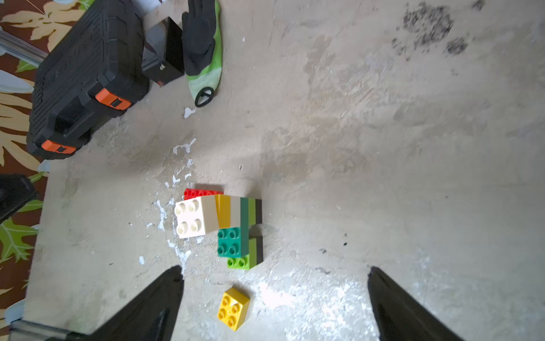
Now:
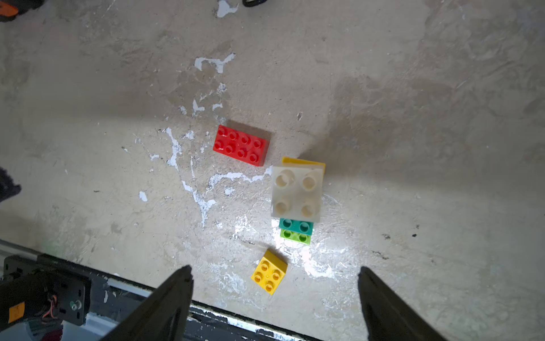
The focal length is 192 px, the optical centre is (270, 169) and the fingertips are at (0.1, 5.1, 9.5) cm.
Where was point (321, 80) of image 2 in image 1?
[251, 138]
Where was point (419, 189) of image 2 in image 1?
[338, 201]
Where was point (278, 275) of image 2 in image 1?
[237, 308]
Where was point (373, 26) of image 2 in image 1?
[277, 95]
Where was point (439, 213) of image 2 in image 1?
[359, 218]
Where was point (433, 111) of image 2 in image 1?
[330, 137]
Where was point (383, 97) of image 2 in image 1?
[293, 138]
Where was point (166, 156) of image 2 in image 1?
[156, 222]
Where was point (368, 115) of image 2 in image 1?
[286, 153]
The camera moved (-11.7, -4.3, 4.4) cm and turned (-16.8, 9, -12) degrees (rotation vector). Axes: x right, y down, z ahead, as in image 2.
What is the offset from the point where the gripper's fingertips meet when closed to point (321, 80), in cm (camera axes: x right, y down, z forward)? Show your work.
In image 1: (251, 138)
Lens distortion: small
With the camera's turn undone = (251, 138) rotated by (16.8, -9, 12) degrees = (231, 67)
Parallax in x = 231 - 321 = -90 px
Pixels from centre = 231 - 270 = -39 px
Depth = (focal length * move right - pixels from centre * move ahead) / parallax = (192 * (-11.7) - (-39) * 4.4) / (-90) = (-2246.4 - (-171.6)) / (-90) = -2074.8 / (-90) = 23.1 cm
Right of the camera: about 6.1 cm
Down from the camera: about -10.0 cm
Offset = (right, down, depth) - fingertips = (6.1, -10.0, 23.1) - (0.1, 5.1, 9.5) = (6.0, -15.1, 13.6) cm
Between the fingers? no
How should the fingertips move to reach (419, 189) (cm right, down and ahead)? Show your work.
In image 1: (338, 201)
Lens distortion: small
With the camera's turn undone = (338, 201) rotated by (16.8, -9, 12) degrees = (303, 154)
Parallax in x = 303 - 419 = -116 px
Pixels from centre = 303 - 270 = 33 px
Depth = (focal length * move right - pixels from centre * move ahead) / parallax = (192 * (-11.7) - 33 * 4.4) / (-116) = (-2246.4 - 145.2) / (-116) = -2391.6 / (-116) = 20.6 cm
Right of the camera: about 16.0 cm
Down from the camera: about 2.0 cm
Offset = (right, down, depth) - fingertips = (16.0, 2.0, 20.6) - (0.1, 5.1, 9.5) = (15.9, -3.1, 11.1) cm
Between the fingers? no
